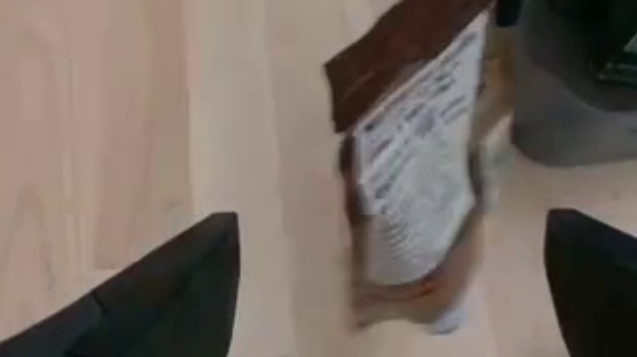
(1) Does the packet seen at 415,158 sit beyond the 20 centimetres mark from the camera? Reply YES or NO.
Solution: NO
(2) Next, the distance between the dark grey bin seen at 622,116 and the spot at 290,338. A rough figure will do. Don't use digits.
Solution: eighteen centimetres
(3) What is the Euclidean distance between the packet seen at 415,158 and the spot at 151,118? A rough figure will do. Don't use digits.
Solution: twenty-four centimetres
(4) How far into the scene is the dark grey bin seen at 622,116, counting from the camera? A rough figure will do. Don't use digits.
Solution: twenty-six centimetres
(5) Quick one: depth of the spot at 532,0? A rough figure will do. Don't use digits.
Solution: thirty-seven centimetres
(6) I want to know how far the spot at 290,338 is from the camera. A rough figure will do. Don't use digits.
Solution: thirty centimetres
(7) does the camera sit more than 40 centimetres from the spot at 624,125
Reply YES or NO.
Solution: NO
